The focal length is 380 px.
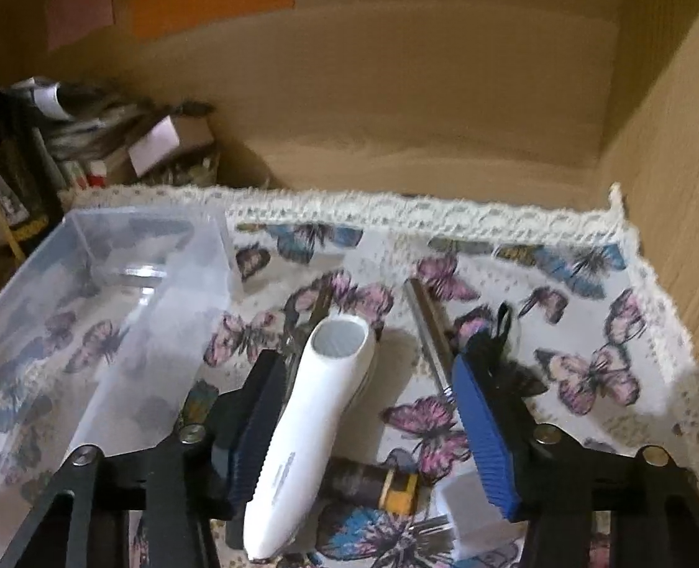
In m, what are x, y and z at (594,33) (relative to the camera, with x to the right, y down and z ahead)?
(0.225, -0.231, 0.244)

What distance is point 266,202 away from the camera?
35.2 cm

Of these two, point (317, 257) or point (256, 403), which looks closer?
point (256, 403)

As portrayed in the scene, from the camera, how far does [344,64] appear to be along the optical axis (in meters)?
0.332

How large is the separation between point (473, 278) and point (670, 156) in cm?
18.4

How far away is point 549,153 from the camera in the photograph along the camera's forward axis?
34.1cm

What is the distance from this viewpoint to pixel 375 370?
23.4 cm

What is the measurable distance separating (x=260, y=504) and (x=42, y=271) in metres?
0.250

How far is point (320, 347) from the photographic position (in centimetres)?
22.1

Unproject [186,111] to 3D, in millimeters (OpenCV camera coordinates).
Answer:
(-178, -182, 356)

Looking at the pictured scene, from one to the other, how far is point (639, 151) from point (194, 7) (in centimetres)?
45.3

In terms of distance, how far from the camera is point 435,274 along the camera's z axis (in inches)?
11.39

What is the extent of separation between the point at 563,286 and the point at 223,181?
38.7 centimetres

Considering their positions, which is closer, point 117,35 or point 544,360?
point 544,360

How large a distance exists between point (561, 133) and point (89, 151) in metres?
0.491

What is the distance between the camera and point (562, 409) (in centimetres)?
19.6

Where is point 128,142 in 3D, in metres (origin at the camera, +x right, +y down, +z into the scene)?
(-0.245, -0.153, 0.352)

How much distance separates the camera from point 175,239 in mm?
268

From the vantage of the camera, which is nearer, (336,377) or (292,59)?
(336,377)

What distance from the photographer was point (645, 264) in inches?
8.52

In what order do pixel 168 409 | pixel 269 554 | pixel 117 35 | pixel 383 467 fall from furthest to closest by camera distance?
pixel 117 35, pixel 168 409, pixel 383 467, pixel 269 554

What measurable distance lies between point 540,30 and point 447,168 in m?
0.176

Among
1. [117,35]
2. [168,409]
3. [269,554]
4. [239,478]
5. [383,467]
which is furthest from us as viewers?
[117,35]
